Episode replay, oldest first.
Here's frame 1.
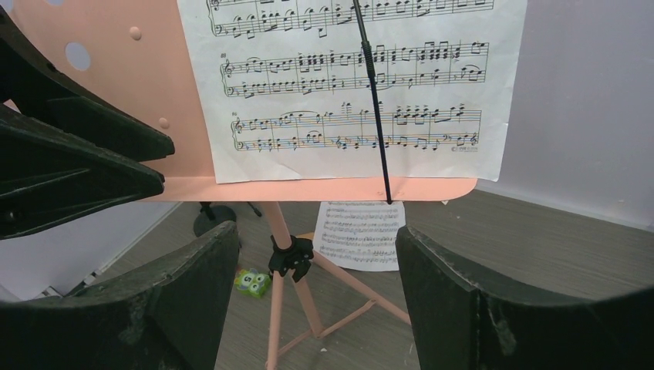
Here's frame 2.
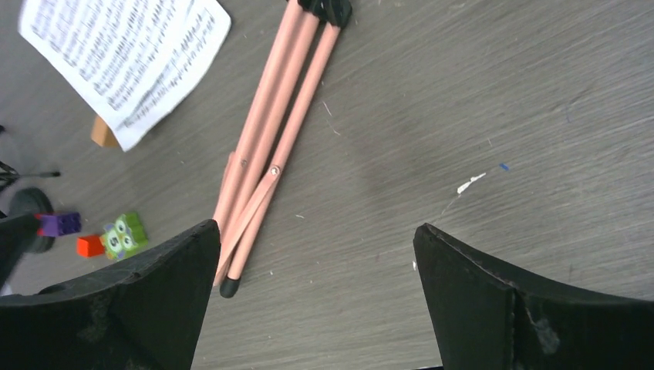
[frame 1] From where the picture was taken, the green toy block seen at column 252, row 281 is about 0.710 m away.
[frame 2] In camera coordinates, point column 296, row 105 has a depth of 0.314 m.
